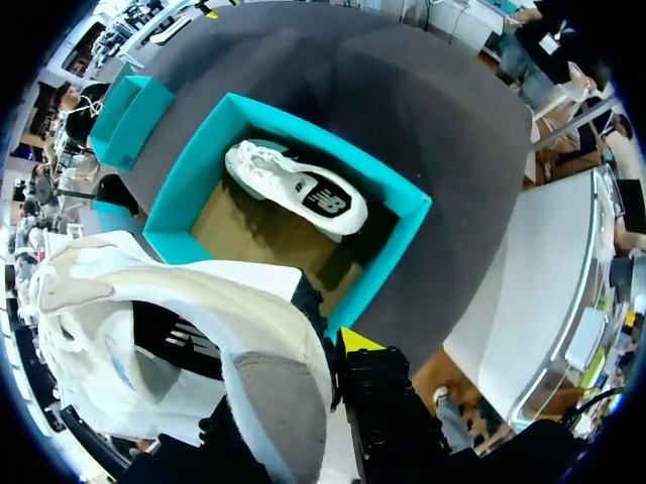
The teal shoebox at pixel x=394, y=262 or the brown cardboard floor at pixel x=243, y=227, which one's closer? The teal shoebox is nearer.
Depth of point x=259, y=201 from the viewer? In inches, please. It's roughly 16 inches from the lens.
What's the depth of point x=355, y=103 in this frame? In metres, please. About 0.39 metres.
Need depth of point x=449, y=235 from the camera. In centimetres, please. Estimated at 37 centimetres.
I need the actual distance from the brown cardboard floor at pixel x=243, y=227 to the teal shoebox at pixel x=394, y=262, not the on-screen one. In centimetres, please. Roughly 30 centimetres.
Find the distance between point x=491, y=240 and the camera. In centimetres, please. 36 centimetres from the camera.
